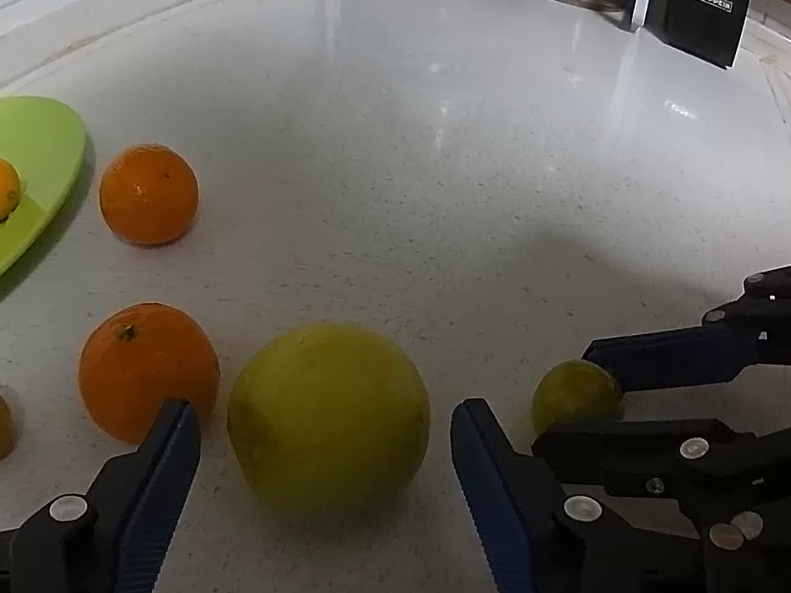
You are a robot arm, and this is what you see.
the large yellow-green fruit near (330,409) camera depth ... 10.7 cm
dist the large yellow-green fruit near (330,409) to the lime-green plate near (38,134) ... 24.6 cm
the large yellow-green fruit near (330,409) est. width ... 4.7 cm
